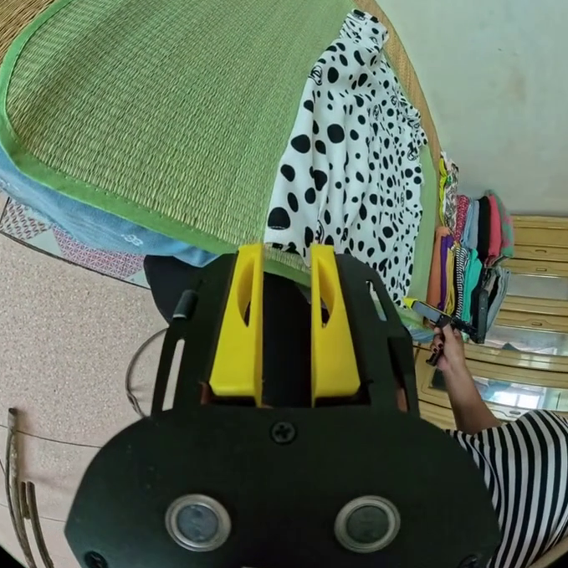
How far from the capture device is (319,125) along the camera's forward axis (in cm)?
32.6

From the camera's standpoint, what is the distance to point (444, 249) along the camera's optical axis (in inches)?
37.50

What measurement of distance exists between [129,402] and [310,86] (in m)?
1.175

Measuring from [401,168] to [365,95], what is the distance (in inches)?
10.85

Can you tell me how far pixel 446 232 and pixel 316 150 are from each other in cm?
98.2

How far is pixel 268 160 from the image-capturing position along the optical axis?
26.7 centimetres

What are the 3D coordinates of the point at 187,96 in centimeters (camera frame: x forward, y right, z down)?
(17.8, -10.1, -18.9)

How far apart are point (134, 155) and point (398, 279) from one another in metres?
0.689

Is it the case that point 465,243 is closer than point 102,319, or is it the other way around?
point 102,319

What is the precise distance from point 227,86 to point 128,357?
0.927 metres

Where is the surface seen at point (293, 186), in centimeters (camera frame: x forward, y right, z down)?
(28.7, 1.2, -12.6)

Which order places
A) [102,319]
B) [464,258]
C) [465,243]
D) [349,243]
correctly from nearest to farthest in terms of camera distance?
[349,243]
[102,319]
[464,258]
[465,243]

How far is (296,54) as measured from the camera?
0.876 feet

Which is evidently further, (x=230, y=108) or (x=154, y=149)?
(x=230, y=108)

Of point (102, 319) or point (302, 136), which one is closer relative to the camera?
point (302, 136)

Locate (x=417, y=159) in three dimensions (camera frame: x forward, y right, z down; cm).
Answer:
(64.1, 45.9, -41.0)

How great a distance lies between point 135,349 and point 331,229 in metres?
0.839

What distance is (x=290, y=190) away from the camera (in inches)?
11.13

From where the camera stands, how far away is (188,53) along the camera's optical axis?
6.33 inches

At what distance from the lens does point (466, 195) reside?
145.0 centimetres

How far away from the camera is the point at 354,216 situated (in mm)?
406

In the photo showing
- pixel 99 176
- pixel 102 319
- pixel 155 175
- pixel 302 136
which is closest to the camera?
pixel 99 176

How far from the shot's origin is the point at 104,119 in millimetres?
131
